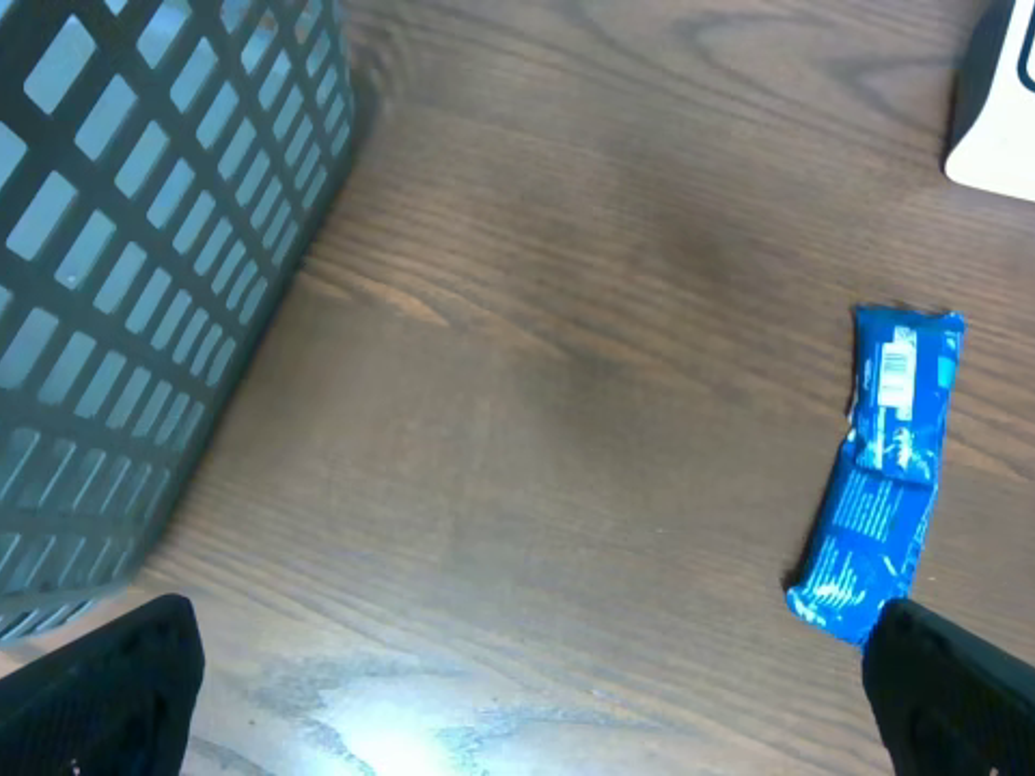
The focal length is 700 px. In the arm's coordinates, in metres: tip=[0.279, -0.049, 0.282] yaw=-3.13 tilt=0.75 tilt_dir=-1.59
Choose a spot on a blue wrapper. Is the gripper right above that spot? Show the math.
Blue wrapper: at (885, 477)
Going straight down, the gripper lands at: (506, 607)
Error right in the picture ≈ 0.202 m
Error up in the picture ≈ 0.069 m
Picture right, in the arm's axes = (cos(yaw), sin(yaw)) = (cos(-3.13), sin(-3.13)) = (-1.000, -0.012)
Picture up, in the arm's axes = (-sin(yaw), cos(yaw)) = (0.012, -1.000)
Move = error right · picture right + error up · picture up = 0.202 · (-1.000, -0.012) + 0.069 · (0.012, -1.000) = (-0.201, -0.071) m
Goal = tip + move = (0.279, -0.049) + (-0.201, -0.071) = (0.078, -0.120) m
Distance to move = √((-0.201)² + (-0.071)²) = 0.213 m
Lined up (within 0.02 m)? 0.213 ≥ 0.02, so no
